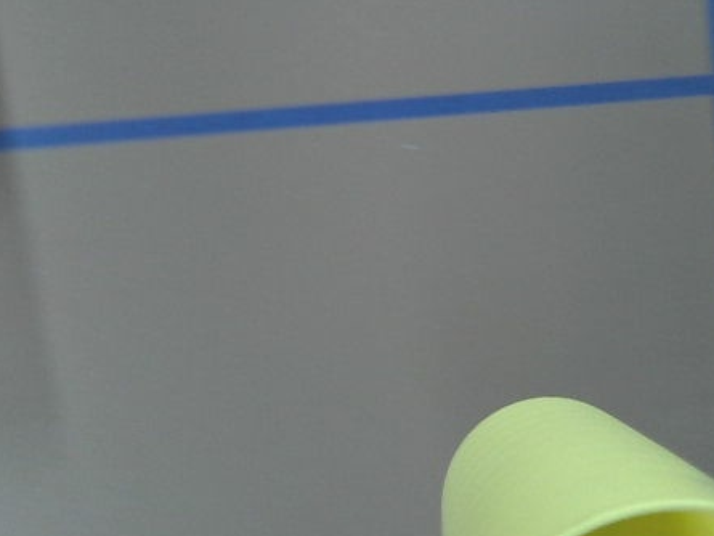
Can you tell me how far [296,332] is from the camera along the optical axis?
36.9cm

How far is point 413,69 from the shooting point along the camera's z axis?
35.7cm

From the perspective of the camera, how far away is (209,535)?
0.378 meters

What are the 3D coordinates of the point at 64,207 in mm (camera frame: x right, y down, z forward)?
(-138, -29, 361)

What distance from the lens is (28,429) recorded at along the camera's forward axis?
0.371 m

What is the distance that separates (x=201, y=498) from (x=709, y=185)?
297mm

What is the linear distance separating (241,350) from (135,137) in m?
0.114

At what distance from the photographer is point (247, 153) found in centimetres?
36.0

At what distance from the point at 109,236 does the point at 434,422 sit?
0.596 ft

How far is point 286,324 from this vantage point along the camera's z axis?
1.210 ft

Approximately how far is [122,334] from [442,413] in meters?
0.160

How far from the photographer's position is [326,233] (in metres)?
0.365

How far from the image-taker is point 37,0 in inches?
13.82

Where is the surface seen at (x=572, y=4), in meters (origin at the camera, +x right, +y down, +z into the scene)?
(0.105, -0.130, 0.355)

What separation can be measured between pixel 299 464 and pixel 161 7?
0.230 m

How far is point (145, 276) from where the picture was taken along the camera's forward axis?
0.365 m

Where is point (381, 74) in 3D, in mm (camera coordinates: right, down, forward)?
(12, -94, 357)

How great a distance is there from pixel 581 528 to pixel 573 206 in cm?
24.7
